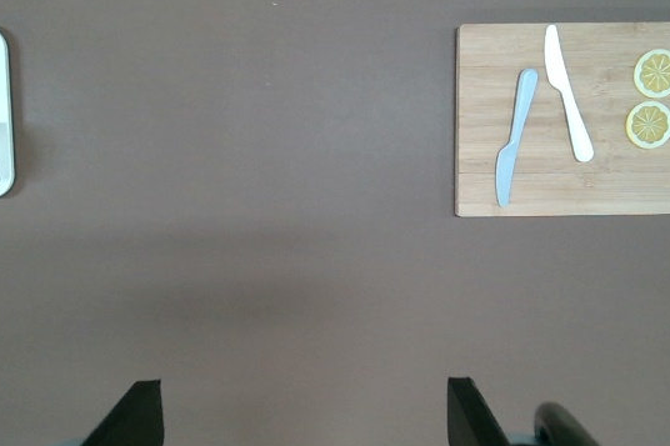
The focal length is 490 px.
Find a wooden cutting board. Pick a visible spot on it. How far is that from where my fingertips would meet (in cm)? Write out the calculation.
Where the fingertips would meet: at (304, 386), depth: about 16.4 cm
Wooden cutting board: at (629, 180), depth: about 61.6 cm
Ahead = object depth - fingertip depth = 61.6 - 16.4 = 45.2 cm
Right of the fingertips: about 38.6 cm
Down from the fingertips: about -9.8 cm
Straight-line distance = sqrt(ahead^2 + right^2 + down^2) = sqrt(45.2^2 + 38.6^2 + (-9.8)^2) = 60.2 cm
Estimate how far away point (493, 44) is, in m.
0.599
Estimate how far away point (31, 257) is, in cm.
63.5
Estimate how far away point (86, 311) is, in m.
0.643
